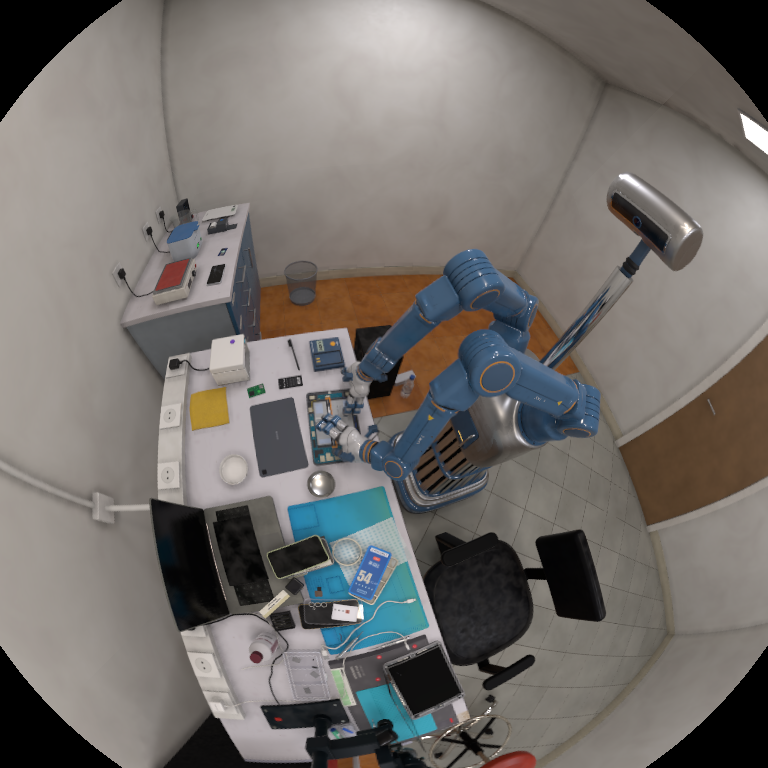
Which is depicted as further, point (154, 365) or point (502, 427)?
point (154, 365)

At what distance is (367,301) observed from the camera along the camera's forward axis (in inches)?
89.48

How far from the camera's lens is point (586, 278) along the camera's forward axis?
200.1 cm

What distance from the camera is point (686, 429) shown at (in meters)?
1.208

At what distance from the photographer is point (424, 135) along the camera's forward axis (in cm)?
141.3

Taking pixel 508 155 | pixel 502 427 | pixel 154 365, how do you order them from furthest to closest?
pixel 508 155
pixel 154 365
pixel 502 427

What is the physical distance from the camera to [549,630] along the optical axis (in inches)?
42.00

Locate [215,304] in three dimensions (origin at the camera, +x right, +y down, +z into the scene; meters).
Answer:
(-0.671, -0.317, 0.945)

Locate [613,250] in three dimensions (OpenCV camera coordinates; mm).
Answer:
(1965, -1143, 1631)

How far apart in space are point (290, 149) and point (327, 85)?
507 millimetres

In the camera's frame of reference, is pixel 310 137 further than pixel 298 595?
Yes

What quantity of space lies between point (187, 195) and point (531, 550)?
10.727 feet

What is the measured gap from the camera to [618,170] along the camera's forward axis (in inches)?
49.10

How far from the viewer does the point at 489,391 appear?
0.461 m

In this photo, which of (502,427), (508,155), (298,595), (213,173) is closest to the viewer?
(298,595)

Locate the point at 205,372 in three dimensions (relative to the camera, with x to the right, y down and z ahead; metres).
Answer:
(-0.641, -0.041, 0.864)

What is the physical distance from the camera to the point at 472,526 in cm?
143.6

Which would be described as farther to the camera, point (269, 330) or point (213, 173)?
point (269, 330)

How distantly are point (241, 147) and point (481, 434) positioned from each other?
2.074m

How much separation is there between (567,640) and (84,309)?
10.054 ft

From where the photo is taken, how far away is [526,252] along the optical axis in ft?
8.683

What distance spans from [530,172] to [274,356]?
8.557ft

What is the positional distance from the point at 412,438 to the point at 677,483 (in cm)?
250.9
